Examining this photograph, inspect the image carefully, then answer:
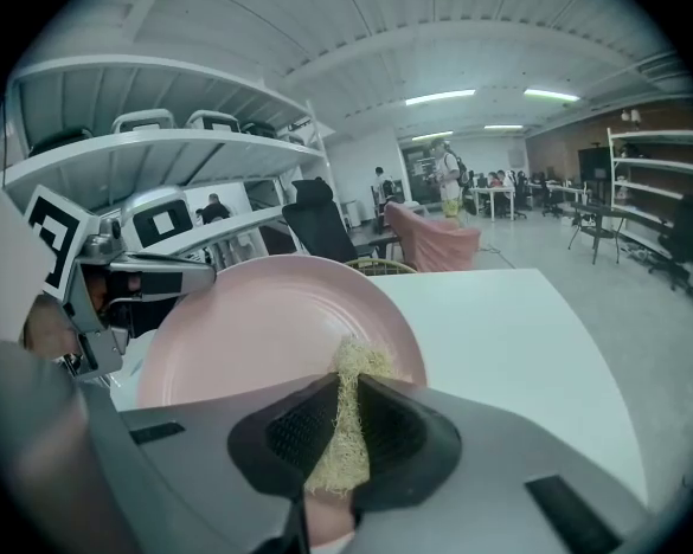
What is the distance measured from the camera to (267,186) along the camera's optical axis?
410.8 centimetres

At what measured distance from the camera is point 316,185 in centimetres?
106.1

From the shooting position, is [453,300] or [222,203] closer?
[453,300]

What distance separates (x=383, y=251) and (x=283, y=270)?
1186 millimetres

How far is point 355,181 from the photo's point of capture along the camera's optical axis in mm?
4666

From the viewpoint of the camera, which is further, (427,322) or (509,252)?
(509,252)

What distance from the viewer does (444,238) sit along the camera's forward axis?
3.906ft

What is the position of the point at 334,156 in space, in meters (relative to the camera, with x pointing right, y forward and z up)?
(-0.331, 4.427, 3.292)

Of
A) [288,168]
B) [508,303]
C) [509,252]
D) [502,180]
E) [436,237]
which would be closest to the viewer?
[508,303]

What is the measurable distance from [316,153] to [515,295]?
1.644 metres

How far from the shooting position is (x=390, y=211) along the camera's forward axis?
52.06 inches

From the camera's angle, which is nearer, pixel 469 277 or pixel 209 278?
pixel 209 278

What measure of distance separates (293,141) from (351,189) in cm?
380.1

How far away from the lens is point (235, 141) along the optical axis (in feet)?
2.246

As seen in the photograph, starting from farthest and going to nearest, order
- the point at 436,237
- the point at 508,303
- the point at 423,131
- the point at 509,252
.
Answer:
the point at 423,131, the point at 509,252, the point at 436,237, the point at 508,303

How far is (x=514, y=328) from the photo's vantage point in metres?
0.162

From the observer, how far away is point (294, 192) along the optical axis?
1743 millimetres

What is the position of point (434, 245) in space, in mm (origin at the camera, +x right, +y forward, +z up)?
(648, 1243, 239)

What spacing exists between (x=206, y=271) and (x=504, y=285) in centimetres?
40.1

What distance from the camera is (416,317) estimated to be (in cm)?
23.7

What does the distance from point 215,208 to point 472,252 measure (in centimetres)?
371.1

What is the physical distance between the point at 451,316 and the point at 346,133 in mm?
5163

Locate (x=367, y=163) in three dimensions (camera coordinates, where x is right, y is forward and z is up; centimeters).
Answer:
(56.4, 444.0, 308.2)
